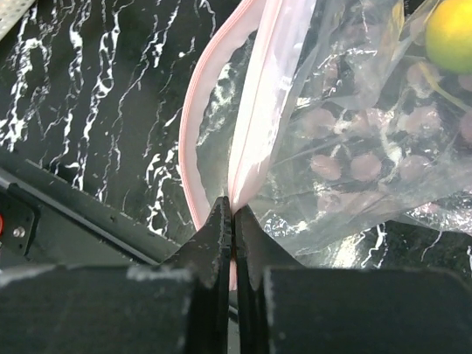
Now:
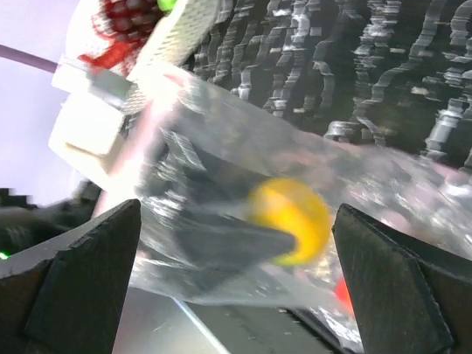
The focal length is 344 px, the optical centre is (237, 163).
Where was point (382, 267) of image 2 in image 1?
on the gripper
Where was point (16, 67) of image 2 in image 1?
out of view
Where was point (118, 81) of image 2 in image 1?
moved
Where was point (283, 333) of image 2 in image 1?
hidden
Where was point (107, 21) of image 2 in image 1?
out of view
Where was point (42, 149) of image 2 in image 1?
out of view
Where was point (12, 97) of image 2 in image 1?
out of view
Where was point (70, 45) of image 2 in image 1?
out of view
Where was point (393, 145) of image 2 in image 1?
hidden
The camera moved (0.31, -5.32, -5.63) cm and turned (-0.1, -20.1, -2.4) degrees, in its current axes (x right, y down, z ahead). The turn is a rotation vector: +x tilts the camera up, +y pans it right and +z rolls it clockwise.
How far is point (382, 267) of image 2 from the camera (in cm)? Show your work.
In image 1: it moves with the camera, so can't triangulate
Depth by eye ~ 9.9 cm
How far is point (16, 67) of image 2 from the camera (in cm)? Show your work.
In image 1: out of view, so can't triangulate
Depth by eye ~ 66.3 cm
